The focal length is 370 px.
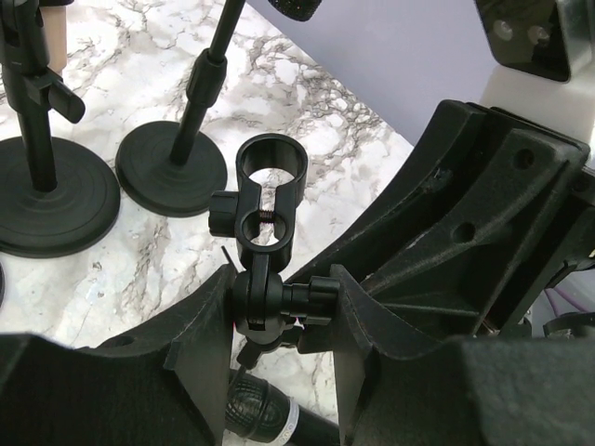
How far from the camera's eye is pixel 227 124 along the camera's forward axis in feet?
1.454

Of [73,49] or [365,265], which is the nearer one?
[365,265]

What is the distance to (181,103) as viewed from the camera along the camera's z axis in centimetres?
42.3

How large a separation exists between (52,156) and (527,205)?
0.299 metres

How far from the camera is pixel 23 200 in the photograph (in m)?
0.283

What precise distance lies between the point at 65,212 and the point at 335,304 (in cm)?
28.1

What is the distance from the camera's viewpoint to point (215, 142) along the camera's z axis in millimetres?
422

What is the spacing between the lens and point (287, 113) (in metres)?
0.503

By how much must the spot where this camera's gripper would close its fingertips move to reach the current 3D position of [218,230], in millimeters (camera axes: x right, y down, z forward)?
(-23, -18, -17)

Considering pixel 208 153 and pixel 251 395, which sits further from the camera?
pixel 208 153

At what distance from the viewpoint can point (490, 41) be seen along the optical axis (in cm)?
15.7

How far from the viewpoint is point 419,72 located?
564 mm

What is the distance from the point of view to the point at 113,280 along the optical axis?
1.009 ft

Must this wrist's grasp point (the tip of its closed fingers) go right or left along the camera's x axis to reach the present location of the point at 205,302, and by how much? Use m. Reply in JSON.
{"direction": "left", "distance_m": 0.020}

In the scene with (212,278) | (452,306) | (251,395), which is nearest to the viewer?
(212,278)

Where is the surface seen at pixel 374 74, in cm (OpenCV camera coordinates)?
(12.1, -25.0, 59.4)

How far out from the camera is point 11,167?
0.290 meters

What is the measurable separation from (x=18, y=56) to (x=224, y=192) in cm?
14.2

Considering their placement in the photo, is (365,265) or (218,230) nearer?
(218,230)

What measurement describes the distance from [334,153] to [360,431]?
0.462 m

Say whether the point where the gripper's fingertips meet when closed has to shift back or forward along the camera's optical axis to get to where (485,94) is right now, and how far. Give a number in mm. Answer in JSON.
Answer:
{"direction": "forward", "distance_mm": 21}

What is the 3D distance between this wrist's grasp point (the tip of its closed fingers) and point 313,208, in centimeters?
30.5

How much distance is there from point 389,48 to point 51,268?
0.532 metres

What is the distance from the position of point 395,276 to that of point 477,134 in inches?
2.86

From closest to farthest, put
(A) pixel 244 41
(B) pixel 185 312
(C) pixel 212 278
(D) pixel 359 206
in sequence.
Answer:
(B) pixel 185 312 < (C) pixel 212 278 < (D) pixel 359 206 < (A) pixel 244 41

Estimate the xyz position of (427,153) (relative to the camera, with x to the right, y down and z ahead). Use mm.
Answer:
(57, -33, 165)

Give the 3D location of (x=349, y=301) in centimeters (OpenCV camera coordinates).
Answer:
(1.4, 2.1, 10.3)
